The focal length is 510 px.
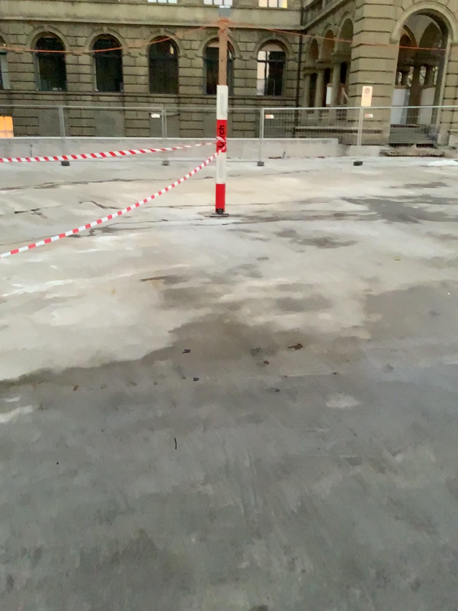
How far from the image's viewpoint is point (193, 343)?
11.7 feet

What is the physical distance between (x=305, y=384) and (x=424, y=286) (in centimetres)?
227

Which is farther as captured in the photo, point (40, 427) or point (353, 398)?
point (353, 398)

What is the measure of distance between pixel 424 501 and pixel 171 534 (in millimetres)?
1022

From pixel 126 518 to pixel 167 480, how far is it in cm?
27

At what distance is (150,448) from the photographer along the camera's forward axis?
2.42 metres

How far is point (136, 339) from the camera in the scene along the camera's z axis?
364 cm

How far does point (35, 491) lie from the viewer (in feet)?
7.04

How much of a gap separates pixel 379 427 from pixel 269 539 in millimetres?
946

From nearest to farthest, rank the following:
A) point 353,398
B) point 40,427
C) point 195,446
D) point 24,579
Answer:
point 24,579
point 195,446
point 40,427
point 353,398

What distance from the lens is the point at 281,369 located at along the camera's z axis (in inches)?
125

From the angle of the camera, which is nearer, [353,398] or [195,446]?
[195,446]

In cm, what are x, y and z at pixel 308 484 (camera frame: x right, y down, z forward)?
(34, 79, 216)

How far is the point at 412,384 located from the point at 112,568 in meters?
1.96

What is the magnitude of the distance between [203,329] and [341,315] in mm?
1135

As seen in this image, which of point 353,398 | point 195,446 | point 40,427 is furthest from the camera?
point 353,398

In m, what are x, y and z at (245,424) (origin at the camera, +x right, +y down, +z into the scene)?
(0.09, 0.65, 2.60)

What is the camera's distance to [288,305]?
4.26 m

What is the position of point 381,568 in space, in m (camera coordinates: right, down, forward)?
(0.53, 0.93, 1.75)

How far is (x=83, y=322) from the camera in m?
3.94

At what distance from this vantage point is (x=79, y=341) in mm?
3609

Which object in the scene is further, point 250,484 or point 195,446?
point 195,446

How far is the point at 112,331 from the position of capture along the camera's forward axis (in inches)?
148
